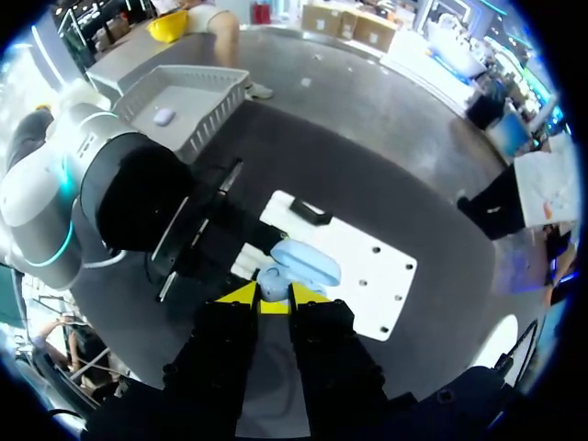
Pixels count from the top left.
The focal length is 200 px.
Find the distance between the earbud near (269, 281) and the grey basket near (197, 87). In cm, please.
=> 52.5
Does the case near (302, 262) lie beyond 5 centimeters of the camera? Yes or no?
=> yes
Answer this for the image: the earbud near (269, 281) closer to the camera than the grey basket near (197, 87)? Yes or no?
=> yes
